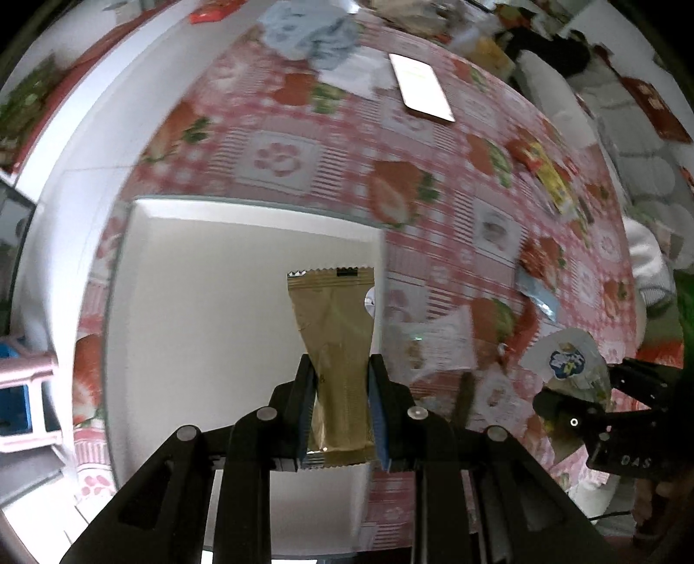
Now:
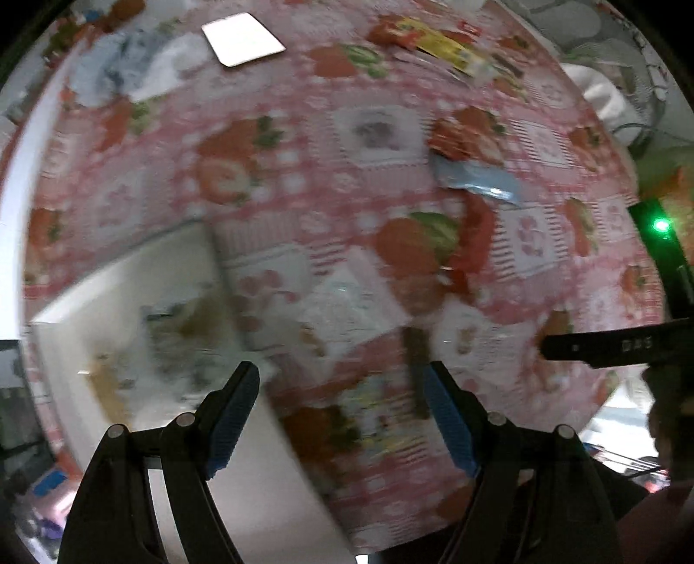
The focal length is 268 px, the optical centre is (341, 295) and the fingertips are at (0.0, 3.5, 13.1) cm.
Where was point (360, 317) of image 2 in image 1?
[454, 352]
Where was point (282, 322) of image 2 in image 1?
[396, 332]
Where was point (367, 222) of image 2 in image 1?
[468, 291]
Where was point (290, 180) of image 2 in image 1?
[434, 235]
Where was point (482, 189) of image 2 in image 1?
[538, 302]
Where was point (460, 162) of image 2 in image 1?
[533, 278]
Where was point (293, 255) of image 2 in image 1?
[418, 289]
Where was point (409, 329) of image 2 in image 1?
[468, 375]
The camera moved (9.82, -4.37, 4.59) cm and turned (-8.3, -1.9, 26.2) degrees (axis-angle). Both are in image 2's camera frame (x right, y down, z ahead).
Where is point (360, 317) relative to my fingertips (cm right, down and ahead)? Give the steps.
In image 1: (454, 352)
Lens distortion: too large to triangulate
Estimated depth ~ 19.3 cm
Right of the camera = (x - centre x) * depth / focal length = (360 - 341) * 19.3 / 268 = 1.4 cm
Down from the camera = (y - centre y) * depth / focal length = (317 - 295) * 19.3 / 268 = 1.6 cm
From the fingertips = (right, down, depth) - fingertips = (1.4, 1.6, 19.3) - (0.0, 3.5, 13.1) = (1.4, -1.9, 6.2) cm
Between the fingers? no
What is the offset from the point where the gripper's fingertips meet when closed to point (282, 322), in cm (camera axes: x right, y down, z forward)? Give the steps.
In image 1: (396, 332)
Lens distortion: small
Corrected for the turn = (396, 332) rotated by (8.3, 1.9, -26.2) degrees = (407, 264)
Disparity in x = 407 - 282 = 125 px
Pixels from centre = 407 - 341 = 66 px
Depth = (focal length * move right - pixels from centre * move ahead) / disparity = (268 * 9.82 - 66 * 4.59) / 125 = (2631.76 - 302.94) / 125 = 2328.82 / 125 = 18.6 cm
Right of the camera = (x - centre x) * depth / focal length = (282 - 341) * 18.6 / 268 = -4.1 cm
Down from the camera = (y - centre y) * depth / focal length = (322 - 295) * 18.6 / 268 = 1.9 cm
From the fingertips = (right, down, depth) - fingertips = (-4.1, 1.9, 18.6) - (0.0, 3.5, 13.1) = (-4.1, -1.6, 5.5) cm
Between the fingers? no
